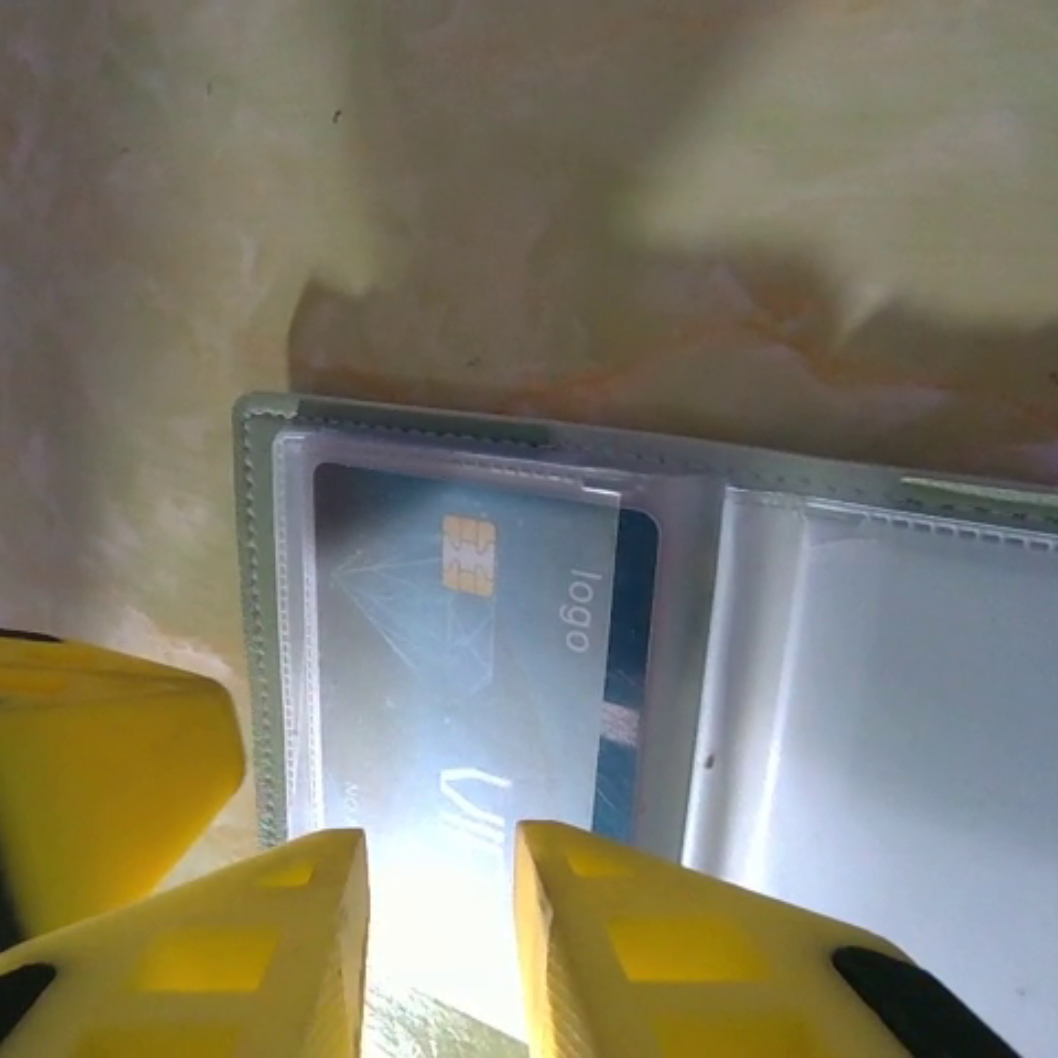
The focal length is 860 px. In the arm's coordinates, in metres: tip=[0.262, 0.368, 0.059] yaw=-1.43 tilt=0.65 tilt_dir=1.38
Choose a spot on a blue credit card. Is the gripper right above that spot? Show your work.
Blue credit card: pixel (463, 662)
Where the gripper would land: (580, 743)
Gap right in the picture: about -0.019 m
Gap up in the picture: about 0.008 m
Picture right, in the arm's axes = (cos(yaw), sin(yaw)) = (cos(-1.43), sin(-1.43)) = (0.140, -0.990)
Picture up, in the arm's axes = (-sin(yaw), cos(yaw)) = (0.990, 0.140)
Move = gap right * picture right + gap up * picture up = -0.019 * (0.140, -0.990) + 0.008 * (0.990, 0.140) = (0.005, 0.020) m
Goal = tip + move = (0.262, 0.368) + (0.005, 0.020) = (0.267, 0.388) m
Length of the move = sqrt(0.005^2 + 0.020^2) = 0.021 m
Lined up (within 0.02 m)? 0.021 >= 0.02, so no
